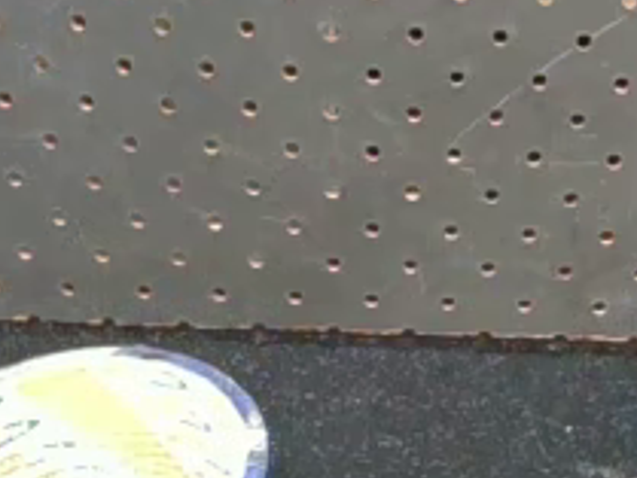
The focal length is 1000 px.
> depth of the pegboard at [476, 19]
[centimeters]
29.9 cm or so.
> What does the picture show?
A dark grey board full of small holes stands above a speckled dark surface, with a rounded white and yellow object with a blue edge at the lower left.
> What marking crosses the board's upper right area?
A thin, pale scratch line
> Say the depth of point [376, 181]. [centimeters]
Its depth is about 32.4 cm.
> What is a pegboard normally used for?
It is used for hanging tools or other items on hooks or pegs.
